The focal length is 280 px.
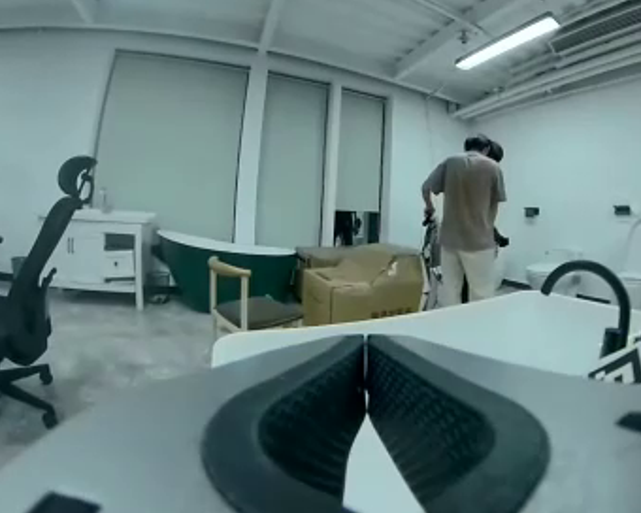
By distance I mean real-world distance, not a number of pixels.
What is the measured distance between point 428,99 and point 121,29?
12.922ft

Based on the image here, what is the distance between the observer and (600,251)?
219.2 centimetres

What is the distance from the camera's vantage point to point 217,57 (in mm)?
2599

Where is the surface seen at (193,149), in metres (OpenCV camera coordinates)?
(-1.401, -1.089, 2.830)

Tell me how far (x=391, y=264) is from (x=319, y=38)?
256.9 cm

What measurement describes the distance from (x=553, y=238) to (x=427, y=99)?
254.4 cm

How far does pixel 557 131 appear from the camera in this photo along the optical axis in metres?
2.45

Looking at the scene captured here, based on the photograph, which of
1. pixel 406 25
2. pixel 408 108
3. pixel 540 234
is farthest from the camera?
pixel 408 108

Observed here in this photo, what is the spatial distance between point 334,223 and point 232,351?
267.9 centimetres

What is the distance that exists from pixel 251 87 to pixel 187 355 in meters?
2.67

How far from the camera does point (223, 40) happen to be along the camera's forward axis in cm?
239.1

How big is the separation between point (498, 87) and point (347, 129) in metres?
2.22

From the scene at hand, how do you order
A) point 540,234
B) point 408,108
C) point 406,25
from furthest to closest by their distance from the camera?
point 408,108
point 540,234
point 406,25

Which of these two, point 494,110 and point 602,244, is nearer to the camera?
point 602,244

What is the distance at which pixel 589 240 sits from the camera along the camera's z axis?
2.30 meters

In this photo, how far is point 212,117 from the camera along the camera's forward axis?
281.1 cm

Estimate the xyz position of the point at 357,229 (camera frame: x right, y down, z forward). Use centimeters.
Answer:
(46.1, -33.8, 357.4)

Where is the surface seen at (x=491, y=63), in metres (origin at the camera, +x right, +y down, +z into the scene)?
(2.037, -2.255, 2.504)

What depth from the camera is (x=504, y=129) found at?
313.8cm

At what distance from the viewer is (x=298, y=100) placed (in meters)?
3.03

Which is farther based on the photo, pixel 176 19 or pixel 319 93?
pixel 319 93

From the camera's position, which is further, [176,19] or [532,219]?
[532,219]

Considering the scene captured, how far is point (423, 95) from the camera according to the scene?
3.40 m
